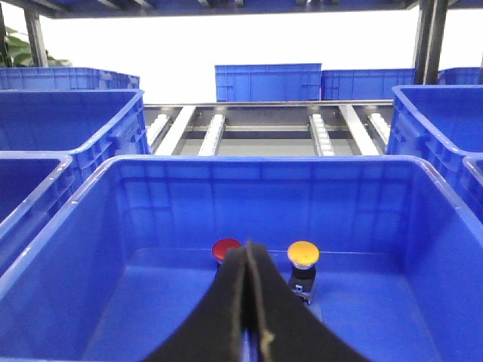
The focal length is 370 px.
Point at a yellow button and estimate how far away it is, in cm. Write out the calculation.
Pixel: (304, 254)
Opposite edges: (287, 253), (319, 253)
Apparent span = 319 − 287 = 32 px
Actual span ≈ 3.9 cm
Distance = focal length × actual span / apparent span = 370 × 3.9 / 32 = 45.1 cm
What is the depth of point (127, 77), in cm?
193.0
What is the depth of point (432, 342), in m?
0.43
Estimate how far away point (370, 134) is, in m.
1.11
